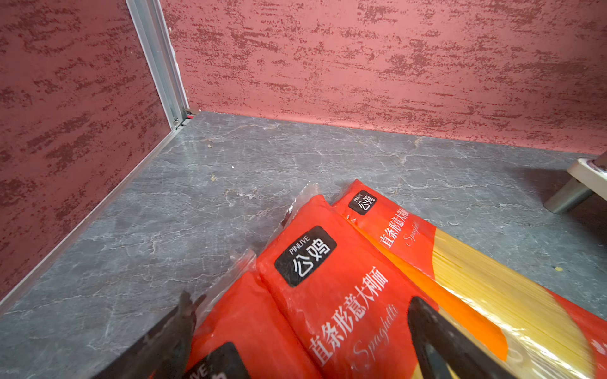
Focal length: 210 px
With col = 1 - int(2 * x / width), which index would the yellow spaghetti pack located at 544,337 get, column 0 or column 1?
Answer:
column 0
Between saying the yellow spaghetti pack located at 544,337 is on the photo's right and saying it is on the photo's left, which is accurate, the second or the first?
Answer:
the first
